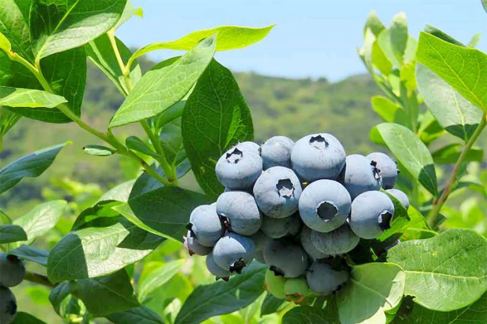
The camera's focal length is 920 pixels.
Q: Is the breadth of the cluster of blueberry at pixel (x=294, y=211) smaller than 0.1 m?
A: yep
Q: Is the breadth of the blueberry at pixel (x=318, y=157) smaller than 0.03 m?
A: yep
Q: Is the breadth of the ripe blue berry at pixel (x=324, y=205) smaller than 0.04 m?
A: yep
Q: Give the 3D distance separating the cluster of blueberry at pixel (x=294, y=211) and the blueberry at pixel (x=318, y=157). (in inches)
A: about 0.7 in
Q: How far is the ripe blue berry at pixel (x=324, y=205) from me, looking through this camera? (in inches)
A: about 10.3 in
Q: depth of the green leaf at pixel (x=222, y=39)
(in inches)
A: about 12.7 in
